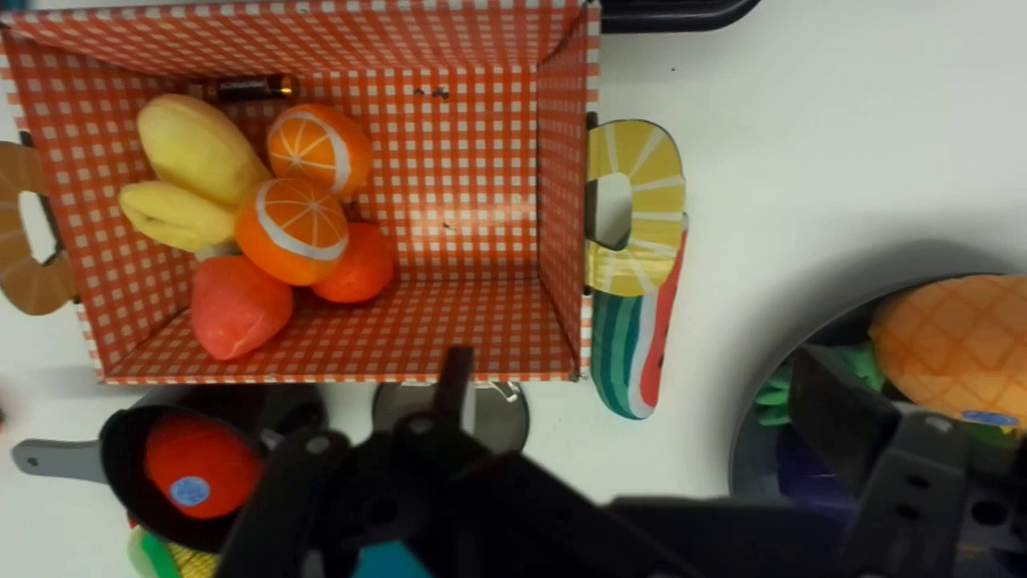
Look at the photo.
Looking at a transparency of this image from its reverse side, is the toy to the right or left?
Right.
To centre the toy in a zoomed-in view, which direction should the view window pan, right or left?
Left.
